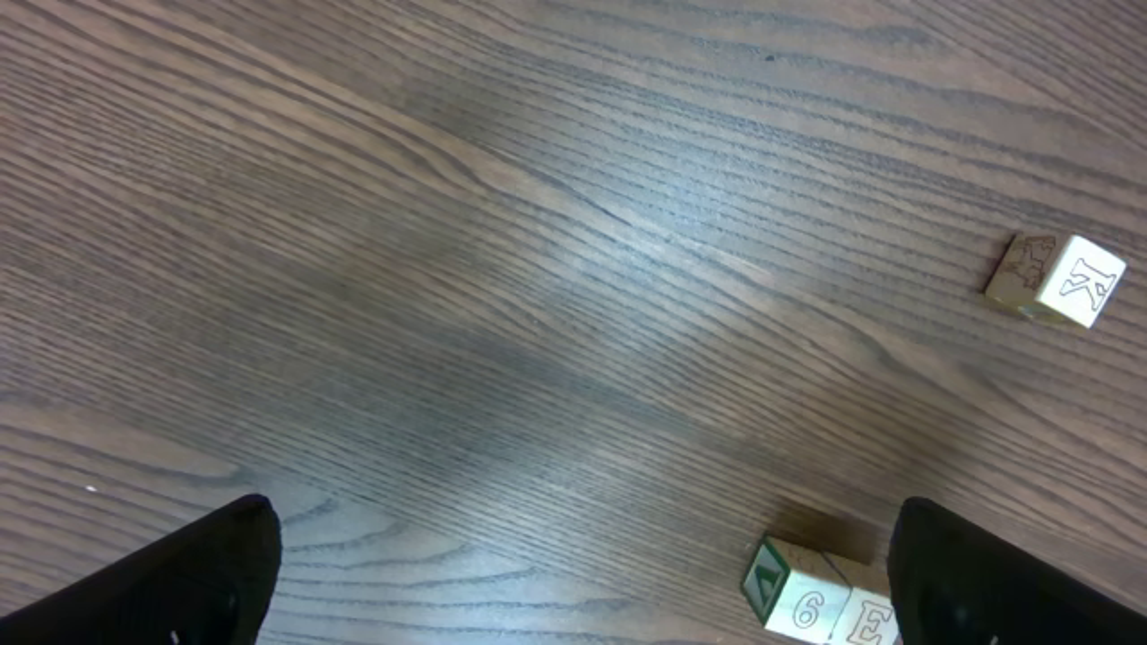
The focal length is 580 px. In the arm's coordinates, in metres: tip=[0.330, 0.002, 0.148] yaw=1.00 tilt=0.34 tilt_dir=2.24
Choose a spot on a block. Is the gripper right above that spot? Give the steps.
Block: at (1058, 276)
Where the gripper would land: (531, 352)
Error right in the image: about 0.214 m
Error up in the image: about 0.037 m
Image right, in the arm's axes = (cos(yaw), sin(yaw)) = (cos(1.00), sin(1.00)) = (0.540, 0.841)
Image up, in the arm's axes = (-sin(yaw), cos(yaw)) = (-0.841, 0.540)
Move = error right * image right + error up * image up = 0.214 * (0.540, 0.841) + 0.037 * (-0.841, 0.540) = (0.084, 0.200) m
New position = tip + move = (0.330, 0.002) + (0.084, 0.200) = (0.414, 0.202) m
Length of the move = sqrt(0.084^2 + 0.200^2) = 0.217 m
Lined up (within 0.02 m)? 0.217 >= 0.02, so no
